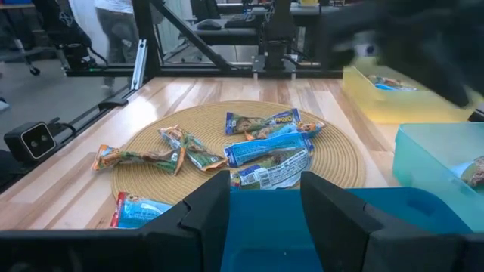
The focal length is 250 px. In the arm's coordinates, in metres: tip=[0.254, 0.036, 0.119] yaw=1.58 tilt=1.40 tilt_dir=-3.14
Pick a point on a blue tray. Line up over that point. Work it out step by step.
Blue tray: pixel (269, 245)
Going straight down, the gripper lands: below the picture
Error right in the picture ≈ 0.018 m
Error up in the picture ≈ 0.065 m
Picture right, in the arm's axes = (cos(yaw), sin(yaw)) = (cos(1.58), sin(1.58)) = (-0.009, 1.000)
Picture up, in the arm's axes = (-sin(yaw), cos(yaw)) = (-1.000, -0.009)
Move = error right * picture right + error up * picture up = 0.018 * (-0.009, 1.000) + 0.065 * (-1.000, -0.009) = (-0.065, 0.017) m
New position = tip + move = (0.254, 0.036) + (-0.065, 0.017) = (0.189, 0.053) m
Distance to move = sqrt((-0.065)^2 + 0.017^2) = 0.067 m
Lined up before moving (within 0.02 m)? 0.067 >= 0.02, so no
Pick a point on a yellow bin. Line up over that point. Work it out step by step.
Yellow bin: pixel (394, 106)
Going straight down, the gripper lands: below the picture
Error right in the picture ≈ 0.271 m
Error up in the picture ≈ 0.330 m
Picture right, in the arm's axes = (cos(yaw), sin(yaw)) = (cos(1.58), sin(1.58)) = (-0.009, 1.000)
Picture up, in the arm's axes = (-sin(yaw), cos(yaw)) = (-1.000, -0.009)
Move = error right * picture right + error up * picture up = 0.271 * (-0.009, 1.000) + 0.330 * (-1.000, -0.009) = (-0.332, 0.268) m
New position = tip + move = (0.254, 0.036) + (-0.332, 0.268) = (-0.078, 0.304) m
Distance to move = sqrt((-0.332)^2 + 0.268^2) = 0.427 m
Lined up before moving (within 0.02 m)? 0.427 >= 0.02, so no
